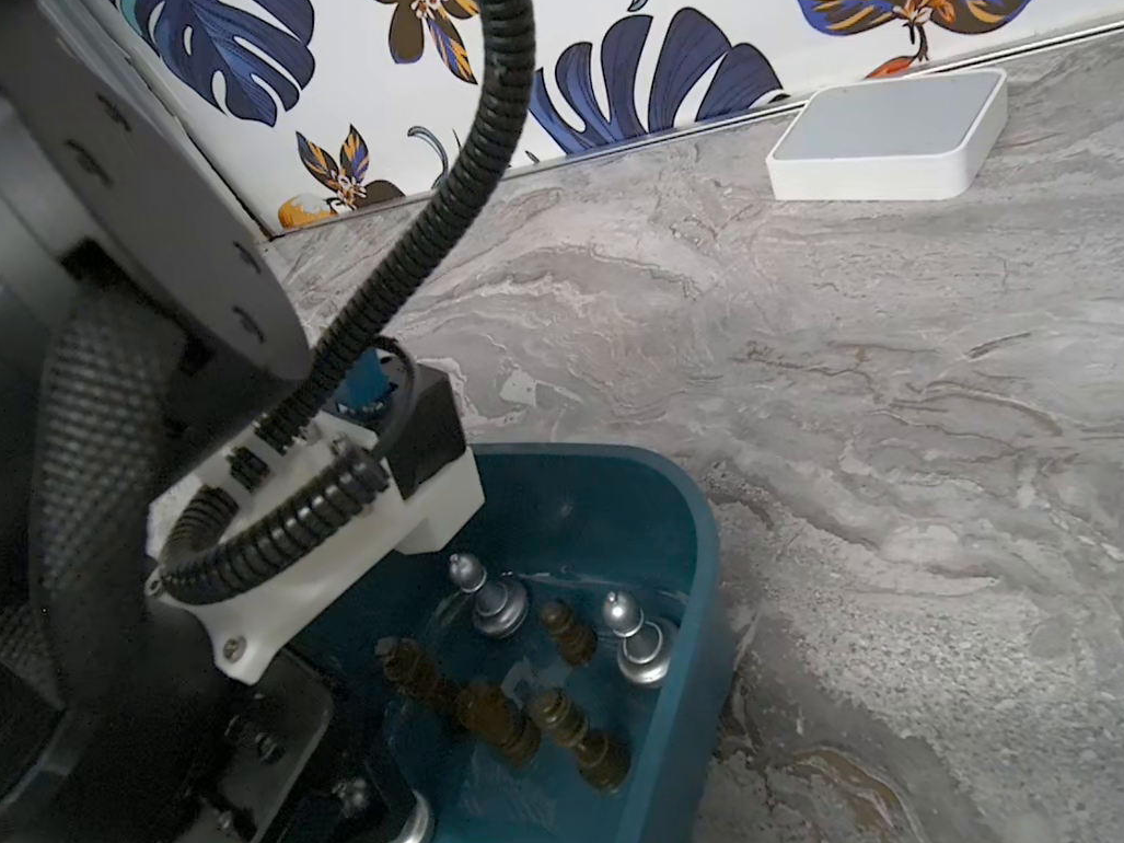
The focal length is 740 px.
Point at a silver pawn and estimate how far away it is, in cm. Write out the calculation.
Pixel: (499, 596)
Endpoints: (472, 555), (513, 630)
Size in pixels = sqrt((513 - 472)^2 + (630 - 555)^2) = 85 px
Real size: about 3.4 cm
Depth = focal length * real size / size in pixels = 740 * 3.4 / 85 = 29.6 cm
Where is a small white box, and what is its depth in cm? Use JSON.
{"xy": [893, 139], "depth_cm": 37.2}
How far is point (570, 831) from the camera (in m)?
0.246
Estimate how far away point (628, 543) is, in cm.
28.0
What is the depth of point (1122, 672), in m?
0.209
